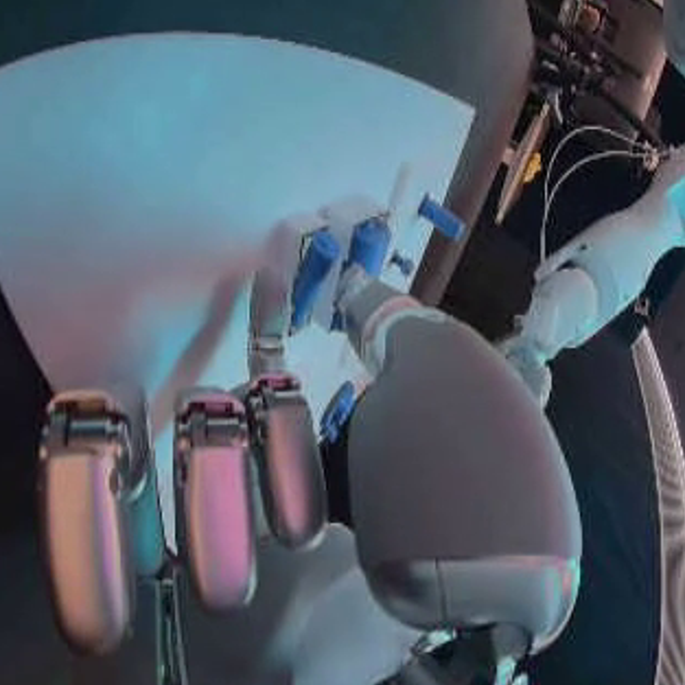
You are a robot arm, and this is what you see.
<question>Depth order question: does point (x=421, y=79) come after point (x=265, y=204) going away from the camera?</question>
<answer>Yep.</answer>
<question>How far from point (x=265, y=204) is point (x=233, y=353), in cm? Use a full sentence.</question>
<answer>A straight line from point (x=233, y=353) to point (x=265, y=204) would be 6.7 cm long.</answer>
<question>Does point (x=381, y=40) fall at a range of less than 7 cm from the camera?</question>
<answer>Nope.</answer>
<question>what depth is point (x=128, y=327) at
Answer in cm. Use a full sentence.</question>
<answer>Point (x=128, y=327) lies at roughly 8.9 cm from the camera.</answer>
<question>Compute the depth of point (x=235, y=222) in camera coordinates. Answer in cm. Use a full sentence.</question>
<answer>Point (x=235, y=222) lies at roughly 11.1 cm from the camera.</answer>
<question>quick q: point (x=233, y=353) under 9 cm from the cam?</question>
<answer>Nope.</answer>
<question>What depth would a depth sensor at the camera report for point (x=217, y=353), in cm? Use a full sentence.</question>
<answer>Looking through the camera, point (x=217, y=353) is about 14.0 cm away.</answer>
<question>What is the true 3D distance from point (x=217, y=353) to point (x=235, y=222), in cm? Use a full sentence.</question>
<answer>As the crow flies, point (x=217, y=353) to point (x=235, y=222) is 5.6 cm.</answer>
